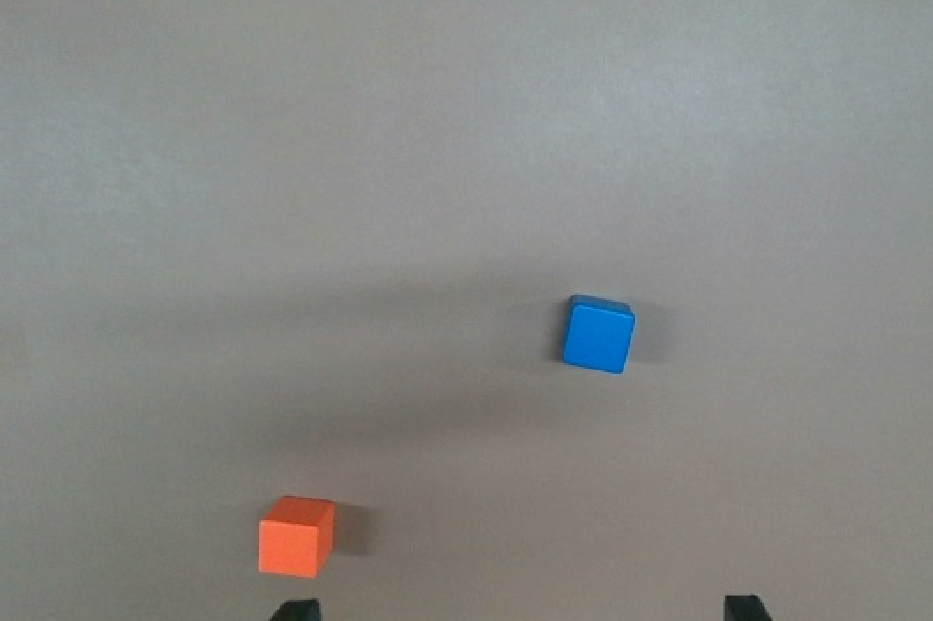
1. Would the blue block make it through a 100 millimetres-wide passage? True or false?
true
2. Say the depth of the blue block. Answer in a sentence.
From where the picture was taken, the blue block is about 538 millimetres away.
